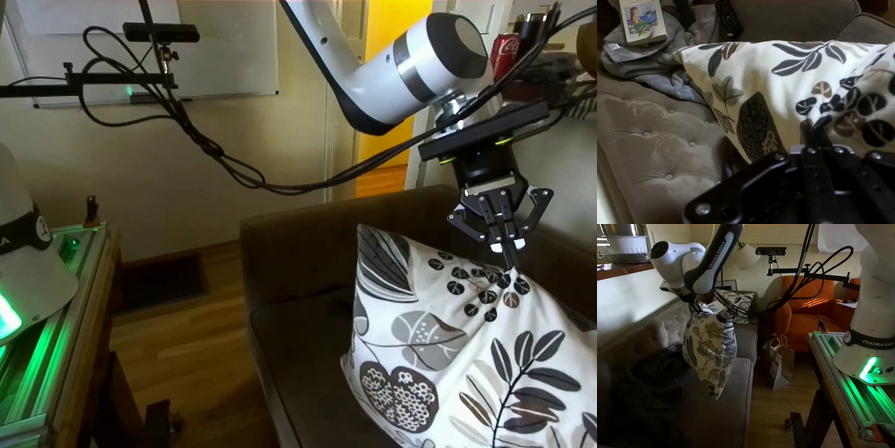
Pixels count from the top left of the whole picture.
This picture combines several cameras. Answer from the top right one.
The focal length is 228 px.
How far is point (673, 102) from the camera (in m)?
0.816
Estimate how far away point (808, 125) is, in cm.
16.5
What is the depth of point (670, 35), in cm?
81.7
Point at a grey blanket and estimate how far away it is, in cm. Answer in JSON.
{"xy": [662, 74], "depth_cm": 85.9}
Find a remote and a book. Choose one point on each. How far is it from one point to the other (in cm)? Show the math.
Remote: at (728, 18), depth ≈ 78.7 cm
Book: at (641, 22), depth ≈ 78.8 cm
Offset in the image plane ≈ 30.2 cm
Depth offset = 78.8 − 78.7 = 0.1 cm
Distance = √(offset in the image plane² + depth offset²) = √(30.2² + 0.1²) = 30.2 cm
